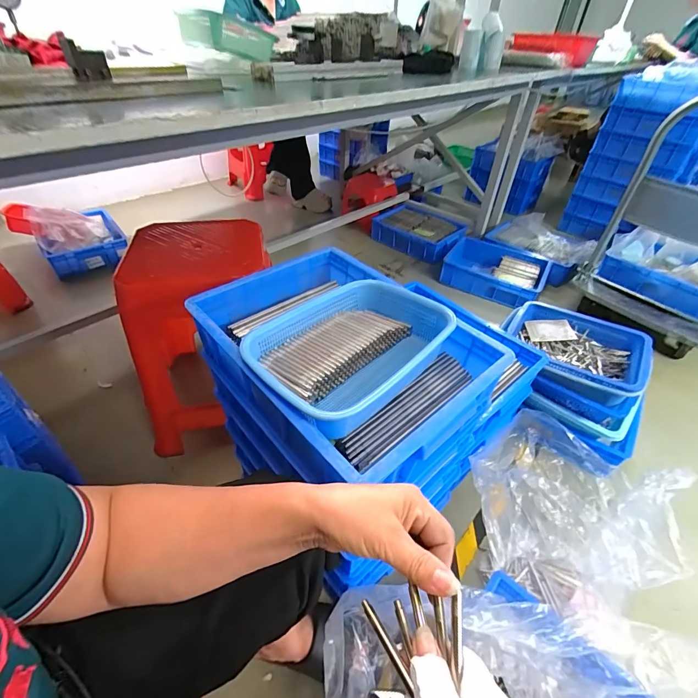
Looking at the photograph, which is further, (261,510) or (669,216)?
(669,216)

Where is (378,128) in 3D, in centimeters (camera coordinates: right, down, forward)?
(13.6, -101.9, 165.4)

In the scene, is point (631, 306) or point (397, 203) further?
point (397, 203)

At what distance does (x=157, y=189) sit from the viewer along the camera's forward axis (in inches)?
76.67

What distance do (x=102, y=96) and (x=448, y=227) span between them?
1.559 m

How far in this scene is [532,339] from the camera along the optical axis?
945 mm

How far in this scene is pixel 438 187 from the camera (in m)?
2.149

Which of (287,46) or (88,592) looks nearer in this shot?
(88,592)

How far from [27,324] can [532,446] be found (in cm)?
164.1

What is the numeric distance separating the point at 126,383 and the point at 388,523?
102.7cm

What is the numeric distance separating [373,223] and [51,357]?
4.629ft

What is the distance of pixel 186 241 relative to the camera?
0.785m

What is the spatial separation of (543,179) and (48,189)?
263.0 cm

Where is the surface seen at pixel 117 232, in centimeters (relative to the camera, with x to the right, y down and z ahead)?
(-95.1, -47.7, 147.0)

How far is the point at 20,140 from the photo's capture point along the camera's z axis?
14.45 inches

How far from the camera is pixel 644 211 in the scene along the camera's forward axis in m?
1.140

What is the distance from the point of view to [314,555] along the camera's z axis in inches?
14.64

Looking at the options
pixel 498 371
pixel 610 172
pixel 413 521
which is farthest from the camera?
pixel 610 172

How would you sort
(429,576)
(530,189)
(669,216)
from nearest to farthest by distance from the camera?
(429,576)
(669,216)
(530,189)

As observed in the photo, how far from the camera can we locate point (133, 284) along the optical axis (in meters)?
0.651

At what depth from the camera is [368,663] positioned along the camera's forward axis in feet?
1.862

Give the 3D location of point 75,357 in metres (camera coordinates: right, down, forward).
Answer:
(-0.859, 0.027, 1.122)

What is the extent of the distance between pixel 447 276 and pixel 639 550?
1160 millimetres
